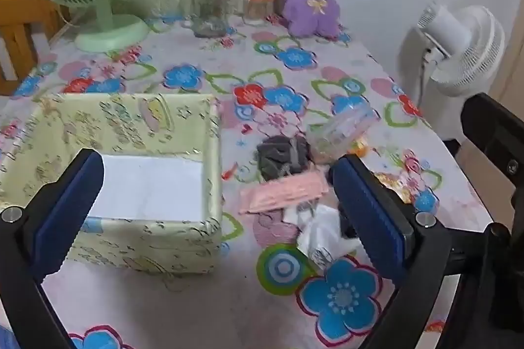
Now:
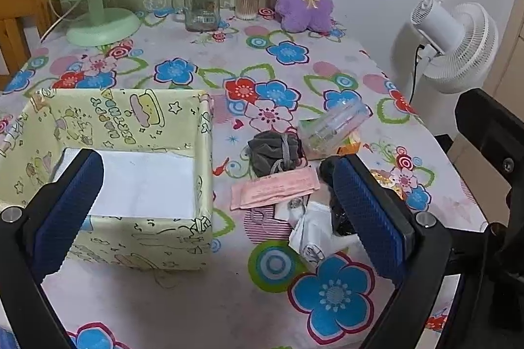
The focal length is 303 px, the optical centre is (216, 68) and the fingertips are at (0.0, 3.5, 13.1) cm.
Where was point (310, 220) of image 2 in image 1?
[319, 223]
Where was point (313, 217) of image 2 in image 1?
[321, 221]
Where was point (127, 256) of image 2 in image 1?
[135, 259]
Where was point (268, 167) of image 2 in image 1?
[276, 171]
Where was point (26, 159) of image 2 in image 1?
[35, 163]
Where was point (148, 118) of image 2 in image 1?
[158, 123]
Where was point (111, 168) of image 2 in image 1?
[119, 172]
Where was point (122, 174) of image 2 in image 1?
[131, 178]
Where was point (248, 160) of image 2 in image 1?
[257, 164]
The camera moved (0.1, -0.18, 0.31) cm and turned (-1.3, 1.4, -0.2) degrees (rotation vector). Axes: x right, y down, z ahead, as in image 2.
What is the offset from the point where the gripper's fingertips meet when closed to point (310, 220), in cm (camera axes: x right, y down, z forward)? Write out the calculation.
Match in image 1: (319, 223)
Lens distortion: too large to triangulate
Estimated depth ≈ 23.5 cm
Right of the camera ≈ 8.4 cm
Down from the camera ≈ 13.5 cm
From the fingertips = (right, down, depth) - fingertips = (8.4, 13.5, 23.5) - (0.0, 3.5, 13.1) = (8.4, 10.0, 10.4) cm
Between the fingers? no
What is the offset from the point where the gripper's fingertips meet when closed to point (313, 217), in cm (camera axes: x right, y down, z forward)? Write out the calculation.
Match in image 1: (321, 221)
Lens distortion: too large to triangulate
Estimated depth ≈ 23.8 cm
Right of the camera ≈ 8.7 cm
Down from the camera ≈ 13.4 cm
From the fingertips = (right, down, depth) - fingertips = (8.7, 13.4, 23.8) - (0.0, 3.5, 13.1) = (8.7, 9.9, 10.7) cm
Between the fingers? no
